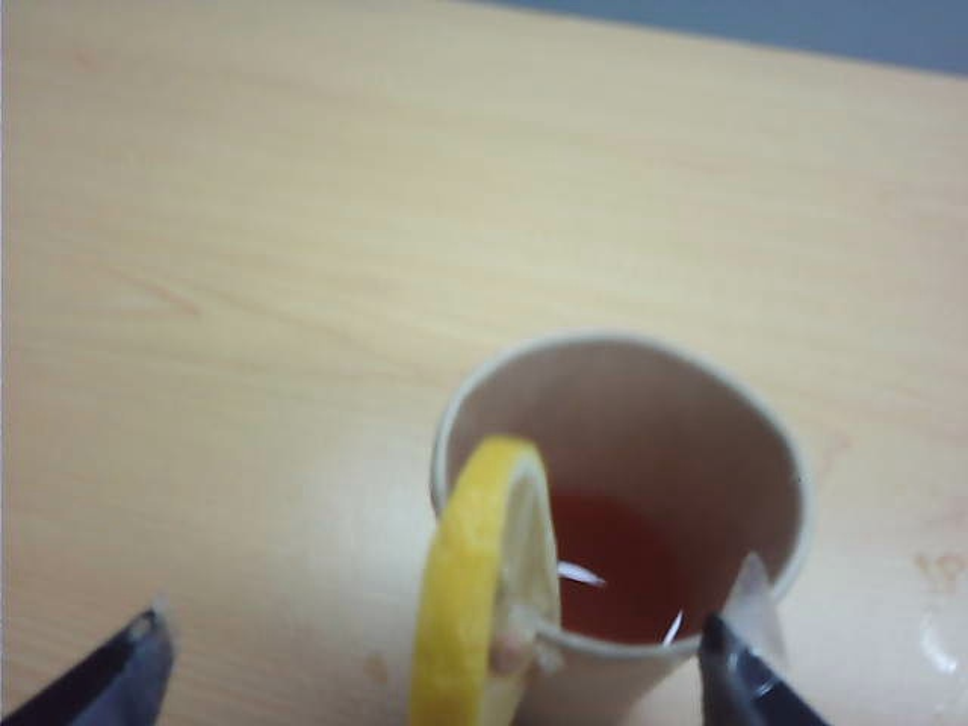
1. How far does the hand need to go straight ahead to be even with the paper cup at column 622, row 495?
84 mm
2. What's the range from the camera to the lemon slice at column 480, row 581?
91 mm
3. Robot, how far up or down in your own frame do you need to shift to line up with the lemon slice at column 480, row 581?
up by 10 mm
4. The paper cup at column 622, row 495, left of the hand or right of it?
right
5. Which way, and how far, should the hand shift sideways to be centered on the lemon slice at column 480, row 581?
right by 7 mm
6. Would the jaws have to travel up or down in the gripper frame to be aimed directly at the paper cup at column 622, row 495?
down
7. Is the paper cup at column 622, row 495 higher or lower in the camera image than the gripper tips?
higher
